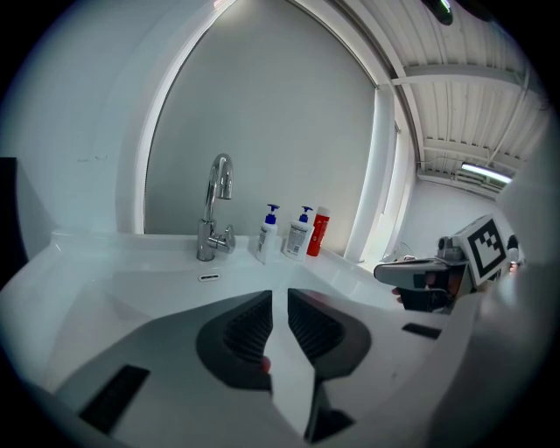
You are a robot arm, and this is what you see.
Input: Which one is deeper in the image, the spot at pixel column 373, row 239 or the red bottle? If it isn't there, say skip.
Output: spot at pixel column 373, row 239
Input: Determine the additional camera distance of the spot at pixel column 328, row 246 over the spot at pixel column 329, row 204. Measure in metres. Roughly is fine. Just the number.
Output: 0.17
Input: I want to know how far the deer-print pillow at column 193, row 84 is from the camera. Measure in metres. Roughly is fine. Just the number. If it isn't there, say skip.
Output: skip
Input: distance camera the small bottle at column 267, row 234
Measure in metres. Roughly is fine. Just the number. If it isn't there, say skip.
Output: 0.37
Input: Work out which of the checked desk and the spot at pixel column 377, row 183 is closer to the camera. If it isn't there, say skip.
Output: skip
